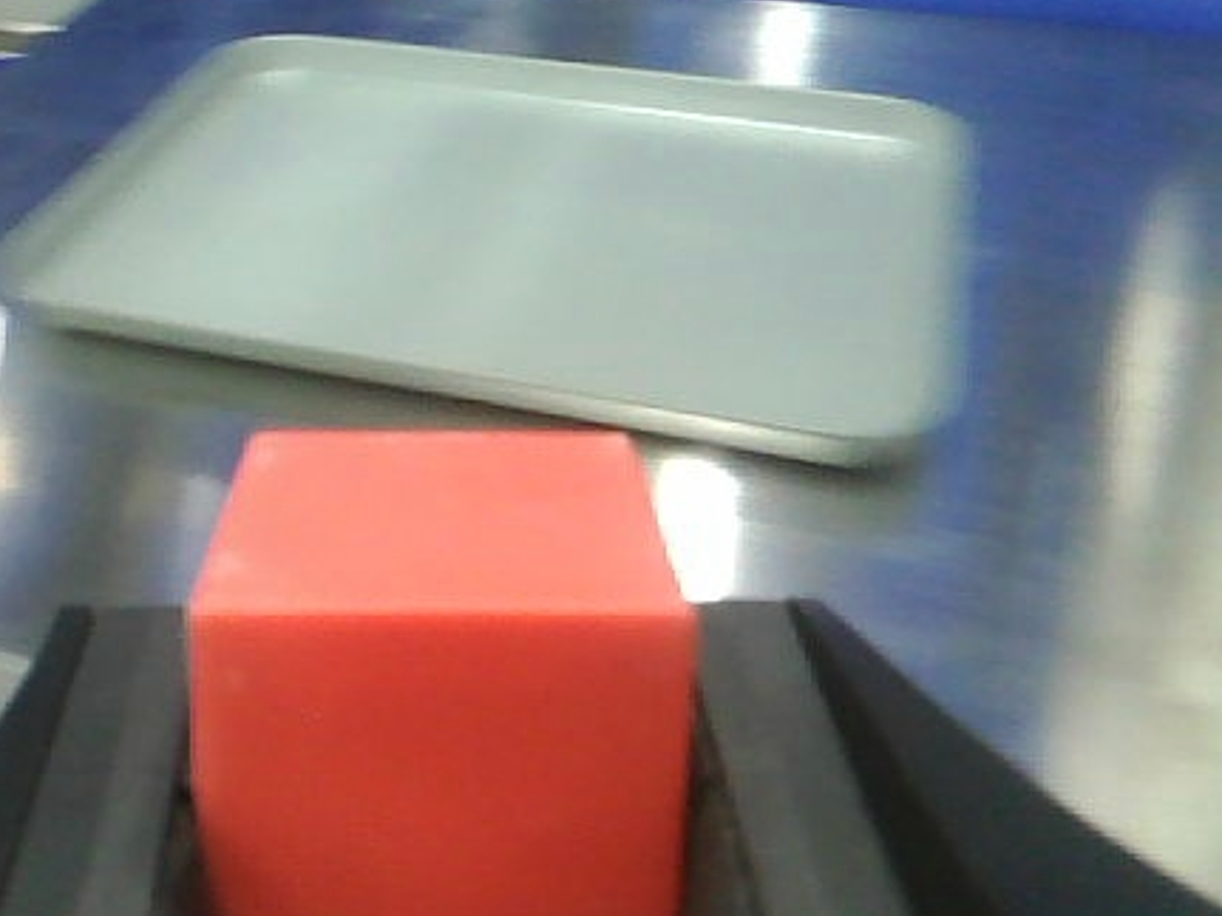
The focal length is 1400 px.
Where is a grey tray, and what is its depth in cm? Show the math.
Pixel: (698, 259)
Edge pixels: (65, 191), (958, 291)
Apparent span = sqrt((958 - 65)^2 + (291 - 191)^2) = 899 px
True span ≈ 37.2 cm
Distance from the camera = focal length * true span / apparent span = 1400 * 37.2 / 899 = 57.9 cm
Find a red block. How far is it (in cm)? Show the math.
Pixel: (446, 622)
Edge pixels: (194, 727), (690, 727)
Apparent span = 690 - 194 = 496 px
True span ≈ 3.3 cm
Distance from the camera = focal length * true span / apparent span = 1400 * 3.3 / 496 = 9.3 cm
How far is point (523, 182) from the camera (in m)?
0.624
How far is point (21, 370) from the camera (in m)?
0.541
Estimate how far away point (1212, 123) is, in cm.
65.5
